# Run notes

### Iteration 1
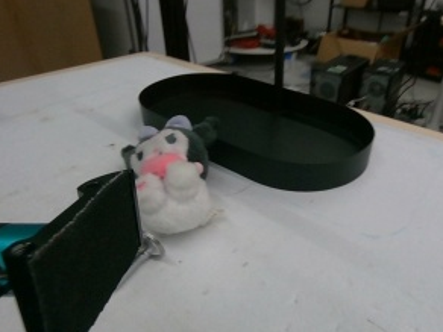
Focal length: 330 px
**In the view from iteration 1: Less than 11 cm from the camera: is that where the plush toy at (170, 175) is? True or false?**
False.


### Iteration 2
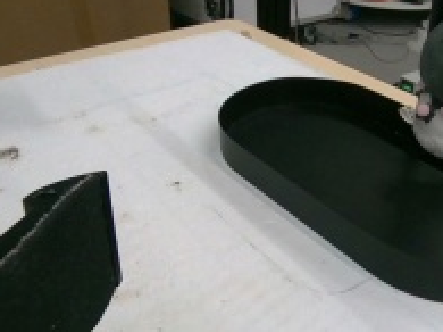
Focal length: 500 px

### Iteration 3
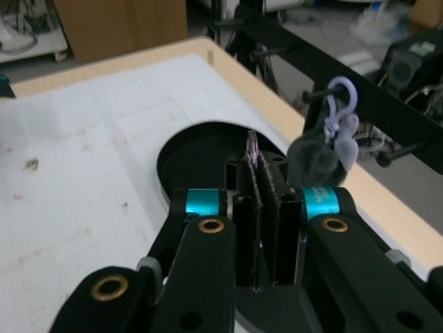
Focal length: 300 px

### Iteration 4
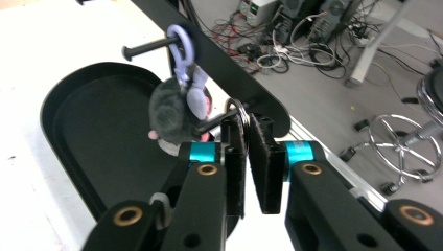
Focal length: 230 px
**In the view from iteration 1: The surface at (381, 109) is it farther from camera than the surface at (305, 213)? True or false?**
True.

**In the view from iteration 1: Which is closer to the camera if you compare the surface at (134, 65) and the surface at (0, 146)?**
The surface at (0, 146).

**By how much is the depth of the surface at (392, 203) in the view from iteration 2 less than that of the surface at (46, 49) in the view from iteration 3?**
141.5 cm.

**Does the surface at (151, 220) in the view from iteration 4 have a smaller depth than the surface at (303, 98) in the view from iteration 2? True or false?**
True.

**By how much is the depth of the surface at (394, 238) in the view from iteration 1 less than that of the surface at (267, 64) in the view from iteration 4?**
112.7 cm.

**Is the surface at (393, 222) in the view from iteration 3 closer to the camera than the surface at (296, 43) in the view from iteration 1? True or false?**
True.

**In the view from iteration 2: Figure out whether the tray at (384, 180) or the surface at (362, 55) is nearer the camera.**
The tray at (384, 180).

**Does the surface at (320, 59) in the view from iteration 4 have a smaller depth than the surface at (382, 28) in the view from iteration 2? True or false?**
True.

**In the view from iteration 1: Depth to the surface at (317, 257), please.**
22.3 cm.

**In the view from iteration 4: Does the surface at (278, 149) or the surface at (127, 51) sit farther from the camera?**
The surface at (127, 51).

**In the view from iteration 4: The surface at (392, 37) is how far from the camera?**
168.0 cm.

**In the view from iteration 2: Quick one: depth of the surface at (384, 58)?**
226.7 cm.

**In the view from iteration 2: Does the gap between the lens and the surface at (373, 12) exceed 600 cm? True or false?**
False.

